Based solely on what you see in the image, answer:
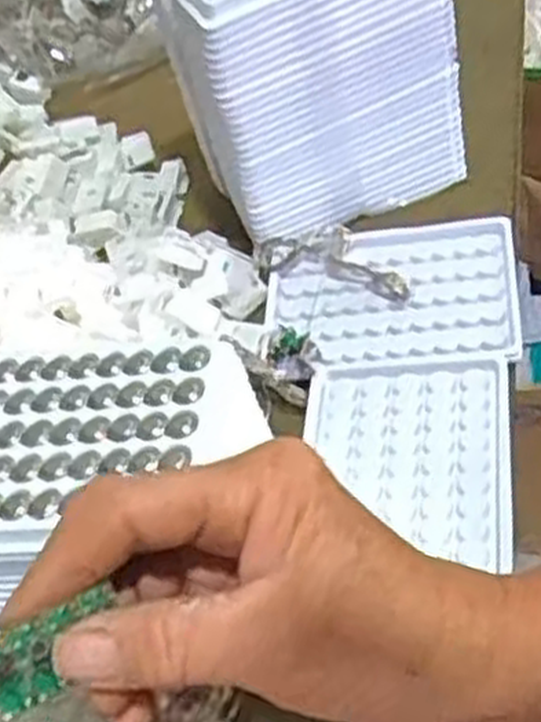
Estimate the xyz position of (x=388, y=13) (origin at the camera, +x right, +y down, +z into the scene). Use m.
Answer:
(0.059, -0.173, 0.502)

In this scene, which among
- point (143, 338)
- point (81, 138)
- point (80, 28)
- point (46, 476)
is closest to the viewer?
point (46, 476)

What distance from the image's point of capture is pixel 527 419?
0.987 metres

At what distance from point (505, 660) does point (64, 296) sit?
32.8cm

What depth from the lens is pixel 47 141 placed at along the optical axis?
2.161 ft

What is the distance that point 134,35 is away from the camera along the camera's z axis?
725 mm

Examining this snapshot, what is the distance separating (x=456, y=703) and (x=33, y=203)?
1.456 feet

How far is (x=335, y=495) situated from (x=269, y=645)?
4.4 cm

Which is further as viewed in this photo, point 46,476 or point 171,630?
point 46,476

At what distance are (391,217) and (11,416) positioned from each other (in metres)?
0.261

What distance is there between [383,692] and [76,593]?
8.6 cm

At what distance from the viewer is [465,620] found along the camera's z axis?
25.8 cm

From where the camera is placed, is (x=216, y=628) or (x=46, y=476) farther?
(x=46, y=476)

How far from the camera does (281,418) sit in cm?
49.8

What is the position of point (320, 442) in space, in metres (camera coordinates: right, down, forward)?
(0.024, 0.039, 0.478)

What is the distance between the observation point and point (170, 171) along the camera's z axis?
62.7 centimetres

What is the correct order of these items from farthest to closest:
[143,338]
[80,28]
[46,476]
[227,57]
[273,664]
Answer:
1. [80,28]
2. [143,338]
3. [227,57]
4. [46,476]
5. [273,664]

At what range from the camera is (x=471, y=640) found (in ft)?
0.839

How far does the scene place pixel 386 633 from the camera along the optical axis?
0.251m

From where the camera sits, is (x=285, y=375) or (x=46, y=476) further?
(x=285, y=375)

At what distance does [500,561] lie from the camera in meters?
0.411

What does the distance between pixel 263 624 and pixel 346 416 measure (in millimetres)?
233

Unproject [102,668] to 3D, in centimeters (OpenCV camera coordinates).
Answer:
(-4.3, 8.0, 26.2)
